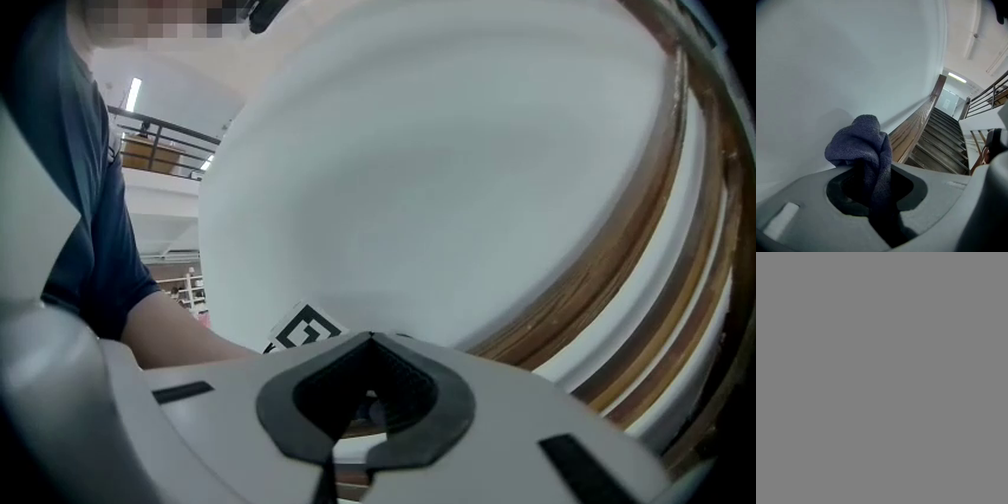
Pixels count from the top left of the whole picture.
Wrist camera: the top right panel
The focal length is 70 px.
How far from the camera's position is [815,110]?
6.5 cm

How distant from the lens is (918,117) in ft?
0.891

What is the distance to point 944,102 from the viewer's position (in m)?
3.762

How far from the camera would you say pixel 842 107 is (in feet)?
0.305

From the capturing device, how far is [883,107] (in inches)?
6.89

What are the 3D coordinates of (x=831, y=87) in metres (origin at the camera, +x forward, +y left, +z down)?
(0.068, 0.056, -0.044)

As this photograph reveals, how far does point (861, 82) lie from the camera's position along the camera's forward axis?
0.309 feet

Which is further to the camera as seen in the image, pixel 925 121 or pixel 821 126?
pixel 925 121

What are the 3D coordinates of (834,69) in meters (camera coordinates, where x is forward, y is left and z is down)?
(0.058, 0.050, -0.061)

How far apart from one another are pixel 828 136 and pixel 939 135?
1845 mm

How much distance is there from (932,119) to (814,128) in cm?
227.0

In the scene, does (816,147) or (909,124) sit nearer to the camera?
(816,147)

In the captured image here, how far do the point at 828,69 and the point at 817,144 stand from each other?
0.332 ft

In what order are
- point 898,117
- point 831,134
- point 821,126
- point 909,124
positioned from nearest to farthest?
point 821,126 < point 831,134 < point 909,124 < point 898,117

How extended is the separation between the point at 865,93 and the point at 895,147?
0.122 meters

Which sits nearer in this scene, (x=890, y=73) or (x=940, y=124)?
(x=890, y=73)

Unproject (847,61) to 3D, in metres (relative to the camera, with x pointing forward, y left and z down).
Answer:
(0.063, 0.038, -0.073)

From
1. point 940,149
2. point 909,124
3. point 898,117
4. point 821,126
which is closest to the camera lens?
point 821,126

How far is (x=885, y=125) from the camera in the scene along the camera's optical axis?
9.28 inches

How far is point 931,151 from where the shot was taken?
106.5 cm

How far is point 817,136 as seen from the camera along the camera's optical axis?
82mm

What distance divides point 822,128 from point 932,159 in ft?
4.234
